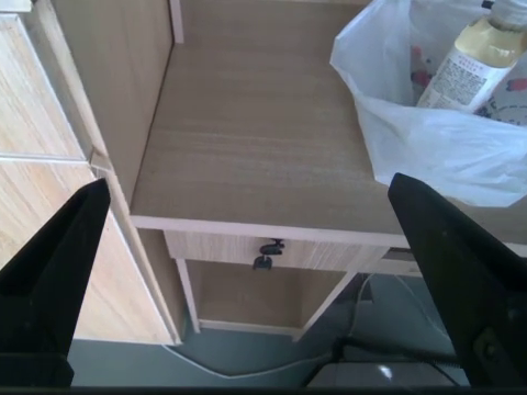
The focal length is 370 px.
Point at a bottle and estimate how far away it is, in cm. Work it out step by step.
Location: (493, 42)
Edge pixels: (459, 35), (509, 73)
Size in pixels = sqrt((509 - 459)^2 + (73 - 35)^2) = 63 px
Real size ≈ 6.1 cm
Depth = focal length * real size / size in pixels = 370 * 6.1 / 63 = 35.8 cm
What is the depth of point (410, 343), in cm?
96.2
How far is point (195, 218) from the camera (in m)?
0.396
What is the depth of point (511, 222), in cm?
39.0
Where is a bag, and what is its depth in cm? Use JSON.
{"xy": [467, 153], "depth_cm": 34.4}
